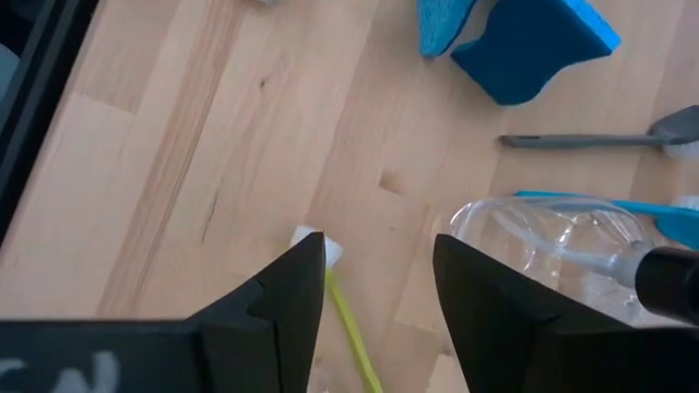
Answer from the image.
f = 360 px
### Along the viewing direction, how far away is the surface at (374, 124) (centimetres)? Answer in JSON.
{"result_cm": 28.8}

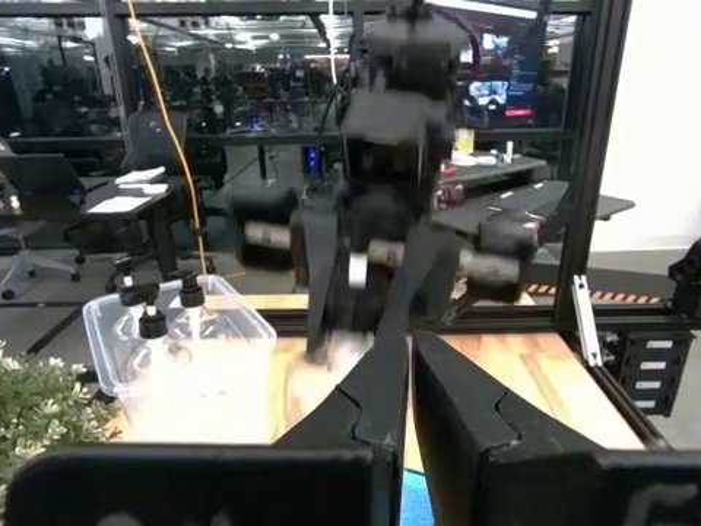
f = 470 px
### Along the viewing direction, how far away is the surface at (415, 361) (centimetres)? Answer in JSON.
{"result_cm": 9.0}

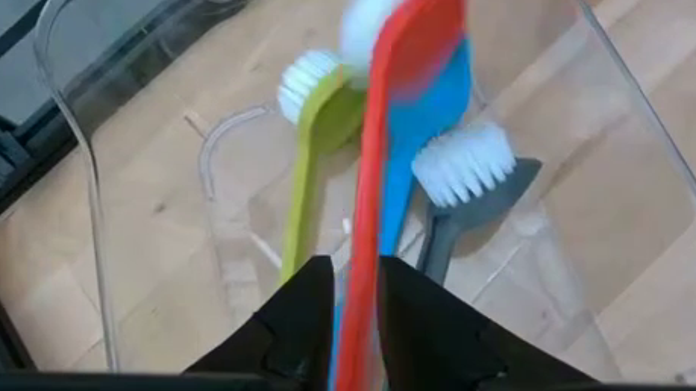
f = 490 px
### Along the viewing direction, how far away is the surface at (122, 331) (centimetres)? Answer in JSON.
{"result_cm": 21.1}

